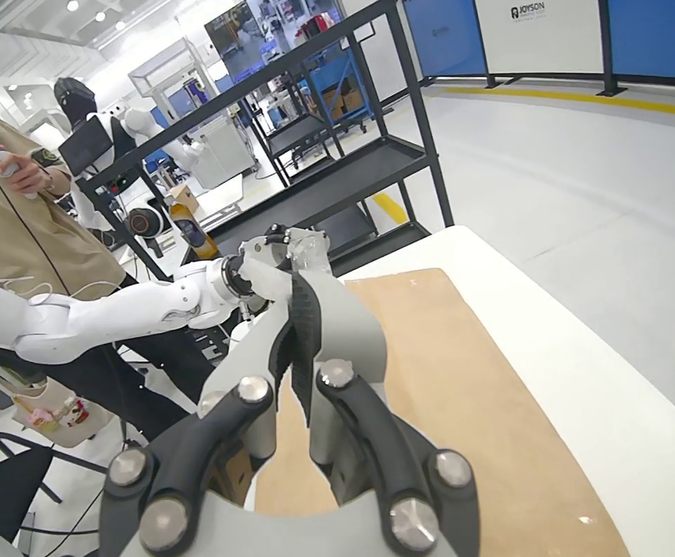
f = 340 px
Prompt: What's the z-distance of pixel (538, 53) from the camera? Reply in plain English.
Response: 228.9 centimetres.

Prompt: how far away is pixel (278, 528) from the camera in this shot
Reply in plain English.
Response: Looks like 5.7 centimetres.

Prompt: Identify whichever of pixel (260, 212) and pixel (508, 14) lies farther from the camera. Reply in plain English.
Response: Pixel (508, 14) is deeper.

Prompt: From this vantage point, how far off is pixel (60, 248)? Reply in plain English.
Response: Looks like 75.0 centimetres.

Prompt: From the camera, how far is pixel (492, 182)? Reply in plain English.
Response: The depth is 189.8 centimetres.

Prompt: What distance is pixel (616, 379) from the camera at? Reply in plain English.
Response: 38.4 centimetres or so.

